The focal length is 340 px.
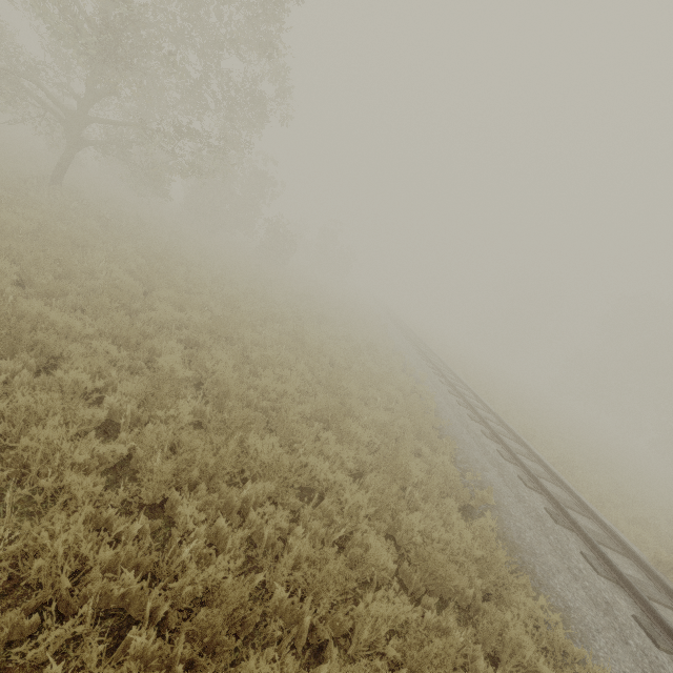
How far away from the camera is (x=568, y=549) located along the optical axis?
21.9 ft

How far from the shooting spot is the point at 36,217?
9.21 metres

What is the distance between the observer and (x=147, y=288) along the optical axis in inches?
388

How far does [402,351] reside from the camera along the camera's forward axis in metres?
19.4

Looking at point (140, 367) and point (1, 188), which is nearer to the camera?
point (140, 367)

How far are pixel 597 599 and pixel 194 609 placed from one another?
6.64 meters

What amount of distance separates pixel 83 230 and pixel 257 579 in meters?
11.7

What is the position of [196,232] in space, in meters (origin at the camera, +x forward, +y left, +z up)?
(22.66, 9.45, 6.97)

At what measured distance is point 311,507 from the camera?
4875 mm

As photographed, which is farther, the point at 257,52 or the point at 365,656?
the point at 257,52

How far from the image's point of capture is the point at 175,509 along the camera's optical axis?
12.8 feet

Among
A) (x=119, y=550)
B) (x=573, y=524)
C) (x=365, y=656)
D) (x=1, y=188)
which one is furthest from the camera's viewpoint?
(x=1, y=188)

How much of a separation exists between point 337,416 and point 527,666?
4.38 m

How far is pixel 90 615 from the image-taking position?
8.49 ft

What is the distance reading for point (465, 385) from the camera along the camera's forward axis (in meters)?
17.7

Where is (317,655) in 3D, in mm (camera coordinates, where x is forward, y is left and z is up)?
(3350, 194, -3177)

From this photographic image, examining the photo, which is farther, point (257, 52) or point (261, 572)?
point (257, 52)

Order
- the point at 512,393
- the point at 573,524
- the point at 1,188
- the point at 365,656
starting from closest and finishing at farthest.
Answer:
the point at 365,656 < the point at 573,524 < the point at 1,188 < the point at 512,393

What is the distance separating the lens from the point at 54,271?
24.6 feet
